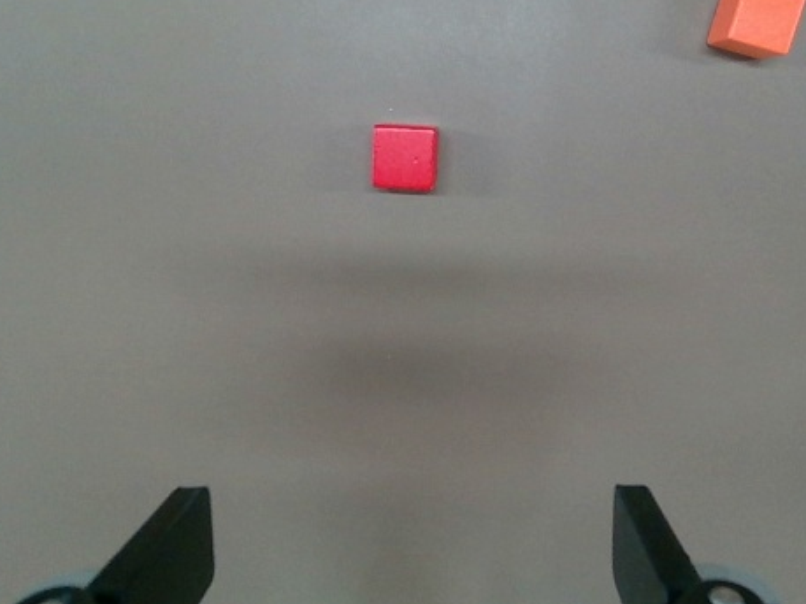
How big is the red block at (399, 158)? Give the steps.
True size ≈ 5.4 cm
Opposite edges: (370, 157), (438, 160)
Size in pixels = √((438 - 370)² + (160 - 157)²) = 68 px
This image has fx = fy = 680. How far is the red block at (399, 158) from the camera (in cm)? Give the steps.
Depth = focal length · true size / size in pixels = 680 · 5.4 / 68 = 54.0 cm
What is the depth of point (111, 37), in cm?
55.4
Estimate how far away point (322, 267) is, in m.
0.596
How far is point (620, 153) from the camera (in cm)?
57.2
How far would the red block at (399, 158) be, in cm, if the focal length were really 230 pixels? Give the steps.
Depth = focal length · true size / size in pixels = 230 · 5.4 / 68 = 18.3 cm
